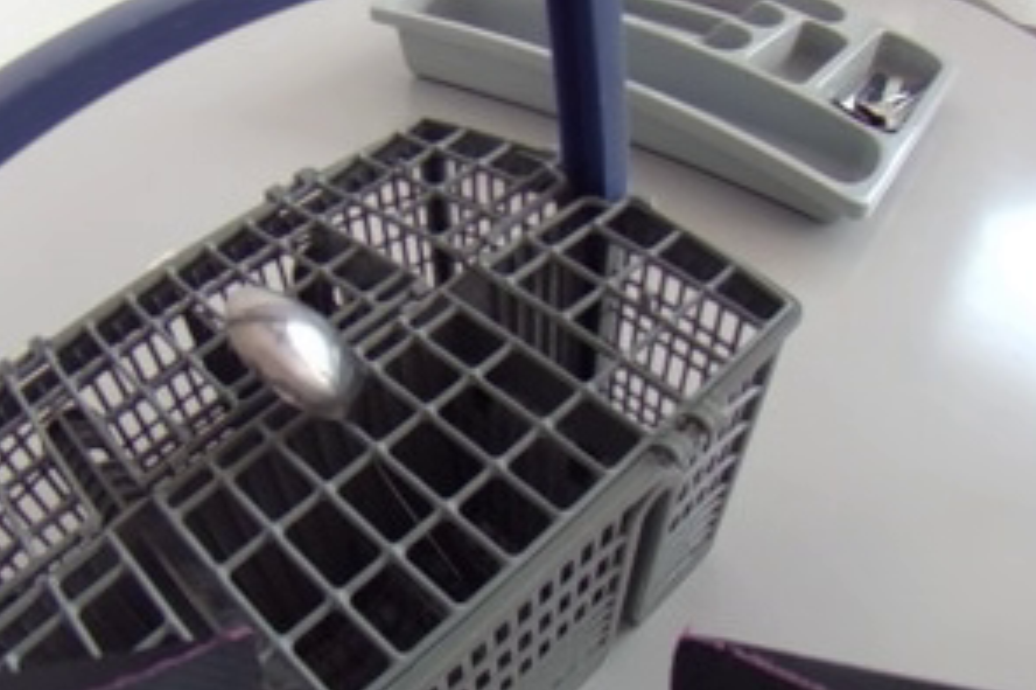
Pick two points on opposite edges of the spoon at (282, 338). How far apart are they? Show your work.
Physical size ~ 3.6 cm
Edge pixels: (232, 288), (351, 407)
Apparent size = sqrt((351 - 232)**2 + (407 - 288)**2) = 168 px
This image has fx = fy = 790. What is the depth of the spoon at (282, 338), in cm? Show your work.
Depth = focal length * physical size / apparent size = 790 * 3.6 / 168 = 16.9 cm
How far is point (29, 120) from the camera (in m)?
0.10
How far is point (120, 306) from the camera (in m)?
0.21
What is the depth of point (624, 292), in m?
0.20
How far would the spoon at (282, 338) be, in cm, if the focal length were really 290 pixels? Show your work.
Depth = focal length * physical size / apparent size = 290 * 3.6 / 168 = 6.2 cm
